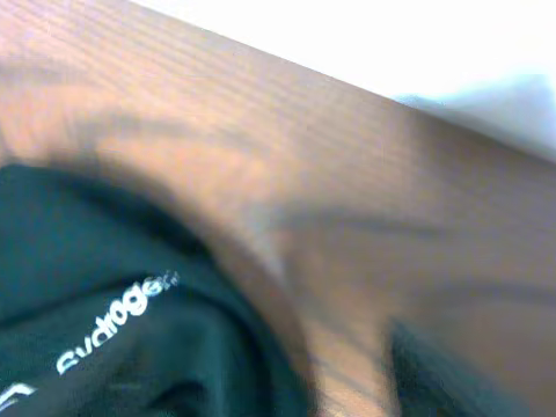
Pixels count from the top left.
Operator: Tell me the distance from the camera to the surface at <278, 117>. Tell me briefly.
Robot: That's 23.1 centimeters.
Operator: Is the surface at <24, 45> nearer the camera than the surface at <542, 150>, or is it the reverse? Tell me briefly.
Robot: The nearer one is the surface at <542, 150>.
Operator: From where this photo was taken, how far away is the surface at <476, 226>? Tell me briefly.
Robot: The depth is 20.8 centimeters.
Operator: i need the depth for the surface at <75, 322>
Tell me briefly.
Robot: Roughly 17.7 centimeters.
Operator: Find the depth of the surface at <461, 227>. Tell me briefly.
Robot: 20.8 centimeters or so.
Operator: Has the surface at <61, 260> got more than 50 centimeters of space between it and the camera?
Robot: No
Operator: Say how far the surface at <61, 260> is from the surface at <542, 150>. Tell me briefly.
Robot: Just about 26.3 centimeters.
